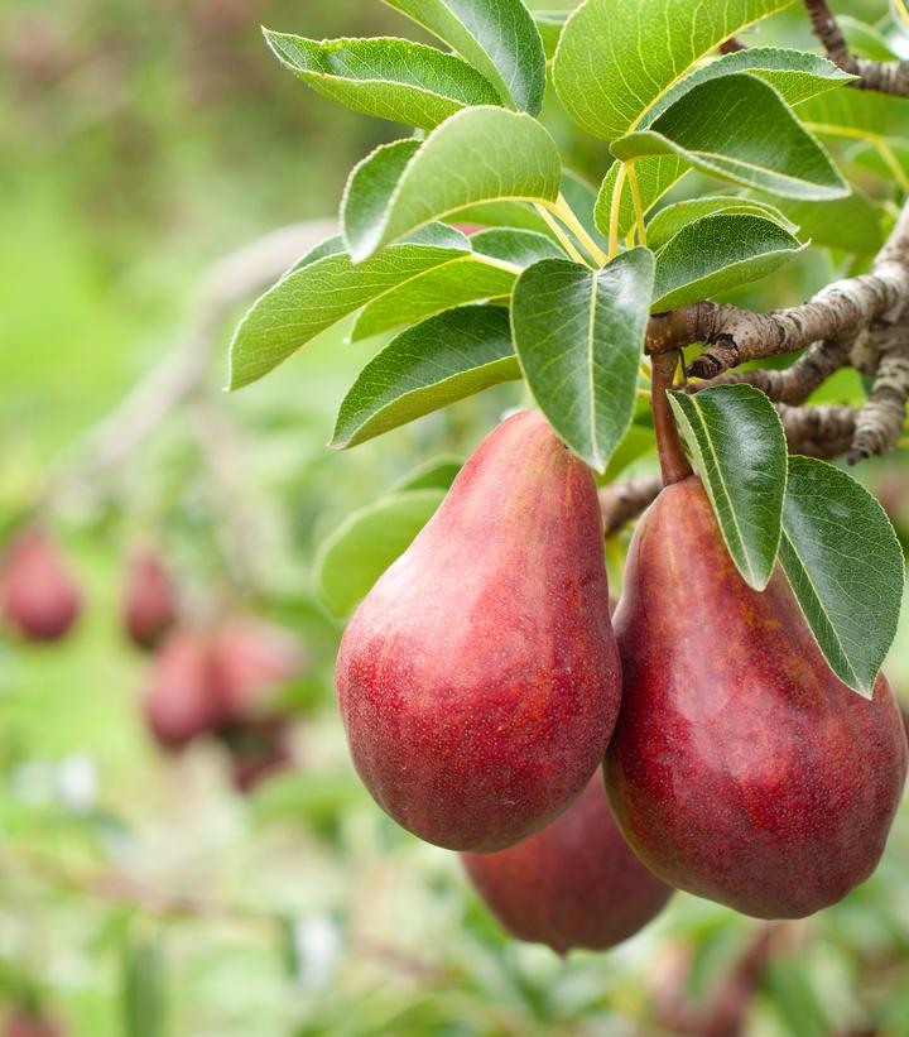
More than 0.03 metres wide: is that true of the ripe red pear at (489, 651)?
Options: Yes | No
Yes
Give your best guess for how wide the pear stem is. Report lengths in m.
0.005 metres
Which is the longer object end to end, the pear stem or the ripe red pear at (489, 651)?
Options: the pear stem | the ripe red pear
the ripe red pear
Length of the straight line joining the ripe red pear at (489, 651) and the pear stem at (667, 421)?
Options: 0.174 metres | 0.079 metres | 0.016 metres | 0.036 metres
0.079 metres
